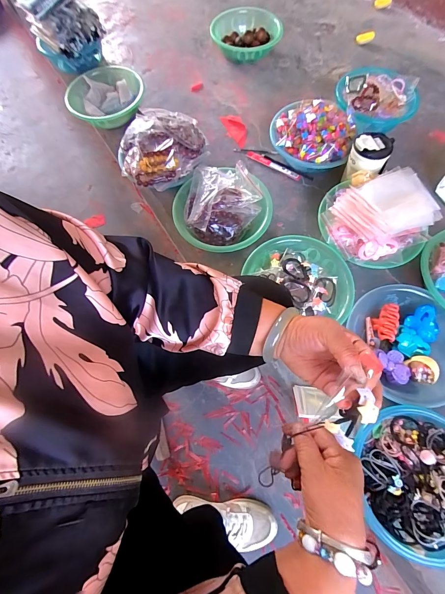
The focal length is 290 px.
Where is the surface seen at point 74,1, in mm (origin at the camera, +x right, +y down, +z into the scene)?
(-482, -963, 937)

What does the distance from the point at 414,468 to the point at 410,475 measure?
0.56 inches

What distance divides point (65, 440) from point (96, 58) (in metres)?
1.377

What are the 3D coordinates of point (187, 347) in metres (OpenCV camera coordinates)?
(-0.045, 0.064, 0.367)

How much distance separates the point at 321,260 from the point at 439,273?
0.242m

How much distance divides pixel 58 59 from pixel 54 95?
417 mm

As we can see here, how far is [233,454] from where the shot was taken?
2.409 feet

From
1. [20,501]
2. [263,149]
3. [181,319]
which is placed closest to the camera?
[20,501]

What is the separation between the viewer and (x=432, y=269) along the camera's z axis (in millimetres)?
623

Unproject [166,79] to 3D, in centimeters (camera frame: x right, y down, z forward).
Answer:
(-20.1, -77.6, 102.6)

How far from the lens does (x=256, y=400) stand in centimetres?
77.6

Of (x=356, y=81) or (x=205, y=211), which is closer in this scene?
(x=205, y=211)

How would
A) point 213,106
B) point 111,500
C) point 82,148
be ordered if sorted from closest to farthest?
point 111,500, point 213,106, point 82,148

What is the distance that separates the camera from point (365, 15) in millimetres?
1100

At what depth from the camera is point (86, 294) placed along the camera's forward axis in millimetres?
252

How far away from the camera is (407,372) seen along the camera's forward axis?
583 millimetres

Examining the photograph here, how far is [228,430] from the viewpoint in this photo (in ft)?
2.485

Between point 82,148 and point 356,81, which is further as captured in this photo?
point 82,148

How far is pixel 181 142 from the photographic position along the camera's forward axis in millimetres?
727

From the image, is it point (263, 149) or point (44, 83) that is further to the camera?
point (44, 83)

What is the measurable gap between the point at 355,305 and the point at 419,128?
0.674 m

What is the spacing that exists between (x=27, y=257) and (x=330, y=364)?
0.311 metres

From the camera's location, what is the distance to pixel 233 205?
71.1 centimetres
